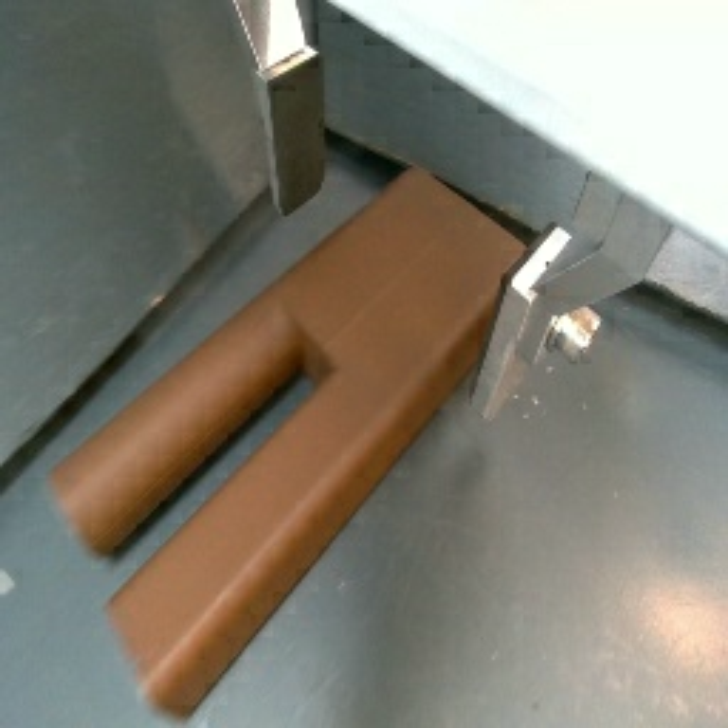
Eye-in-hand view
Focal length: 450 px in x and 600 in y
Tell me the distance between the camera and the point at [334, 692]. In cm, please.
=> 11.5
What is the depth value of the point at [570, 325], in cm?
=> 11.3
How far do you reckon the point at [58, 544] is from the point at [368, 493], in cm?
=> 9.4
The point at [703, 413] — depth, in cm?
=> 15.4
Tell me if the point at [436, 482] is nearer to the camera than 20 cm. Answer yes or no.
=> Yes
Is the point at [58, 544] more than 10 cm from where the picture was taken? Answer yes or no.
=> Yes
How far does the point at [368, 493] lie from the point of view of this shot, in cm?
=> 13.5
